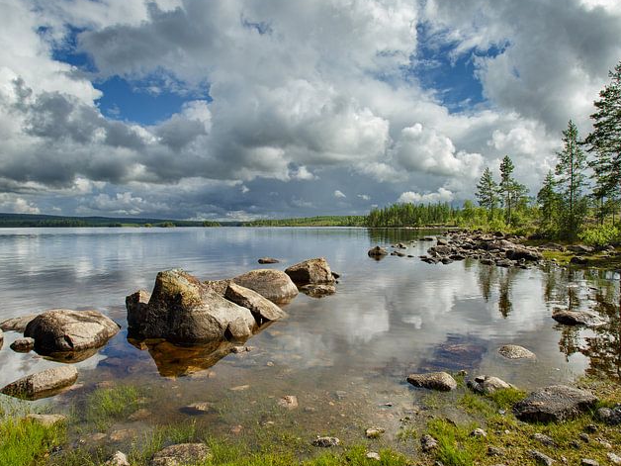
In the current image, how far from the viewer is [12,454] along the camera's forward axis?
24.5ft

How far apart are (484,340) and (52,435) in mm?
15685

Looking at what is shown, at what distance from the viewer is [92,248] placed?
81.2 metres

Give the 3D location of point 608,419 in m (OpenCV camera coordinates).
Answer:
(7.13, 4.46, 8.08)

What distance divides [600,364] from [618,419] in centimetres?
536

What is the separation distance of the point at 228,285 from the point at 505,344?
606 inches

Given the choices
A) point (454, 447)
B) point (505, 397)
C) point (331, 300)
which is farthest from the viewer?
point (331, 300)

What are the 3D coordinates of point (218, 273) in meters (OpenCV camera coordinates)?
(-10.76, 4.86, 41.77)

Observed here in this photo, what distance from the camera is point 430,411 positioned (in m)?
9.39

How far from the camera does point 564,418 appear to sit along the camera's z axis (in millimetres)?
8356

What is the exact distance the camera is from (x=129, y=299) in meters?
20.7

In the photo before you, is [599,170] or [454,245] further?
[454,245]

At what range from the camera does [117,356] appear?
598 inches

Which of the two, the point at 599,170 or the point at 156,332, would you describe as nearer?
the point at 156,332

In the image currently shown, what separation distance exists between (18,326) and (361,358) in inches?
726

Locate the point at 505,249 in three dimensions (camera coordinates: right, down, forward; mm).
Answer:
(31341, 2818, 55364)

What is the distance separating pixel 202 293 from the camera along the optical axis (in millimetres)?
19095

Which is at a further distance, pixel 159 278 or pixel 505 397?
pixel 159 278

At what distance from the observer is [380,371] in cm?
1254

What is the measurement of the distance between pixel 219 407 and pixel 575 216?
68.4 metres

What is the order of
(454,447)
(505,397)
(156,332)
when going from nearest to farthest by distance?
(454,447) < (505,397) < (156,332)

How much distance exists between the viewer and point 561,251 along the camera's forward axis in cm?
5275

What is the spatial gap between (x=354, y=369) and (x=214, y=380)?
500 centimetres
